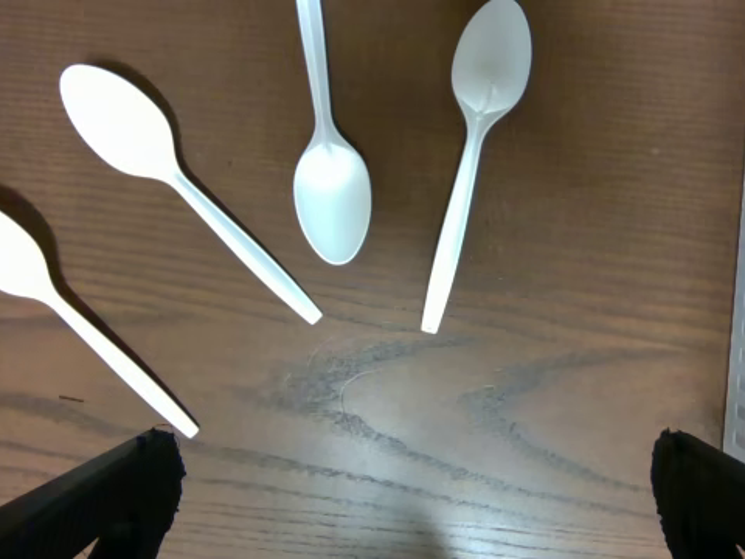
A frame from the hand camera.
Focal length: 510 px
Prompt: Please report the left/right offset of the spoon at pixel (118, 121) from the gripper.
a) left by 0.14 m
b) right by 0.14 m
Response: a

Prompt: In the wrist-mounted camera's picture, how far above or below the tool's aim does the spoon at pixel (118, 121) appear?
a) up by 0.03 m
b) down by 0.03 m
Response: a

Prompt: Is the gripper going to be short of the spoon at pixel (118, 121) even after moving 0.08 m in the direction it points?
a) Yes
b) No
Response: a

